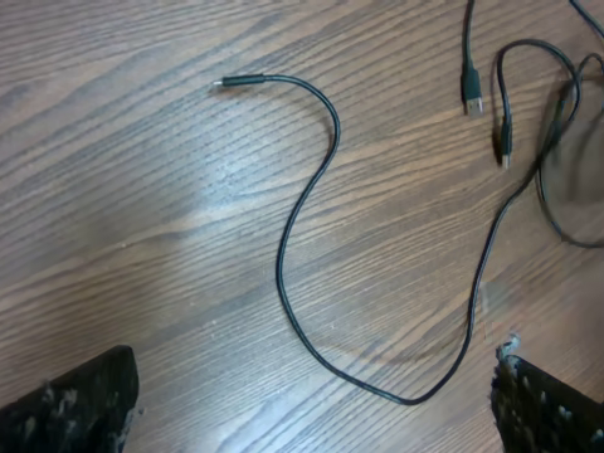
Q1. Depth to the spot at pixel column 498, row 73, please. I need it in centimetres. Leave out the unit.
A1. 38.0

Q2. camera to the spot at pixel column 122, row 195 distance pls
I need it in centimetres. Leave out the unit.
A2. 29.8

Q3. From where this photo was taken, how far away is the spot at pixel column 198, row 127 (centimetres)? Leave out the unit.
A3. 31.0

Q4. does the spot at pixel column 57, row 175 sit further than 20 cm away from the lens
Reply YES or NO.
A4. YES

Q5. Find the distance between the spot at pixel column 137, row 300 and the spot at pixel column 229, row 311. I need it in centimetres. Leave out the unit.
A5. 6.7

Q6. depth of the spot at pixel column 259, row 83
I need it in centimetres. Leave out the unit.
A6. 32.0

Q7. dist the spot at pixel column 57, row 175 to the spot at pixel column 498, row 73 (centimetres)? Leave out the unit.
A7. 38.4

